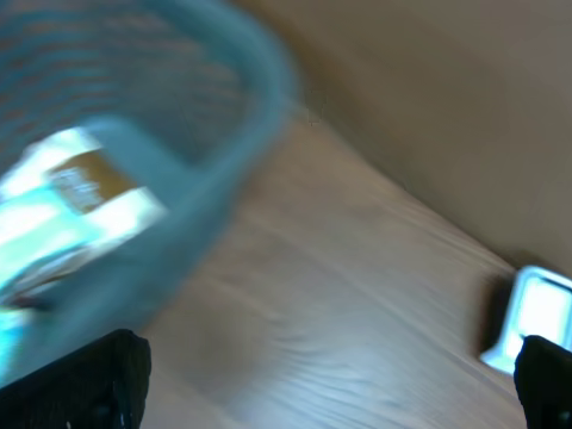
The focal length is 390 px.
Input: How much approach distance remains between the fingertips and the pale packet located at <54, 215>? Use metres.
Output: 0.282
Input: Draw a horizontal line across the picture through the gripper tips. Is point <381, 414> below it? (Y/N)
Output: Y
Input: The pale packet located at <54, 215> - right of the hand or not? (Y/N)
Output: N
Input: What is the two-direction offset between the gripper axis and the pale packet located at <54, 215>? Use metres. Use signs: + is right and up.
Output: -0.282, -0.101
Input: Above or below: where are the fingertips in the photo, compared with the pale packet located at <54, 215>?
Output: below
